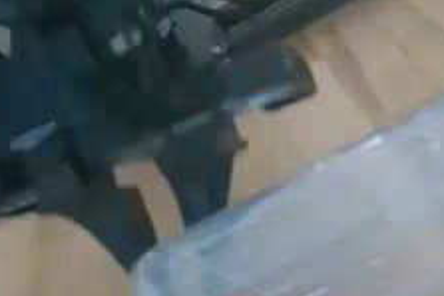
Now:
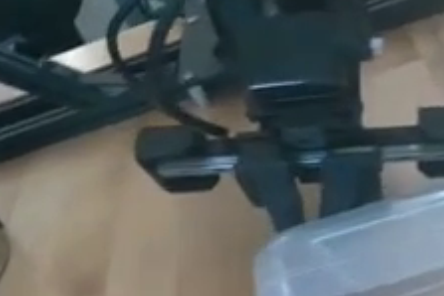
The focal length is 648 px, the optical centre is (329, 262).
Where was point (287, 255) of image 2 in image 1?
[155, 273]
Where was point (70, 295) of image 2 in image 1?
out of view
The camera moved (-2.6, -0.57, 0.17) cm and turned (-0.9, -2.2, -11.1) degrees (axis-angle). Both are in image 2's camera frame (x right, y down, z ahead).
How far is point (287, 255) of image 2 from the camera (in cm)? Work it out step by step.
Match in image 1: (155, 273)
Lens distortion: small
Without the rotation = (155, 273) rotated by (0.9, 2.2, 11.1) degrees = (183, 232)
Parallax in x = 183 - 287 = -104 px
Pixels from centre = 183 - 329 = -146 px
Depth = (focal length · move right - pixels from centre · move ahead) / parallax = (648 · (-2.6) - (-146) · 0.17) / (-104) = (-1684.8 - (-24.82)) / (-104) = -1659.98 / (-104) = 16.0 cm
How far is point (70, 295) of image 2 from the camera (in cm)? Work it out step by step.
Match in image 1: out of view, so can't triangulate
Depth ≈ 41.1 cm
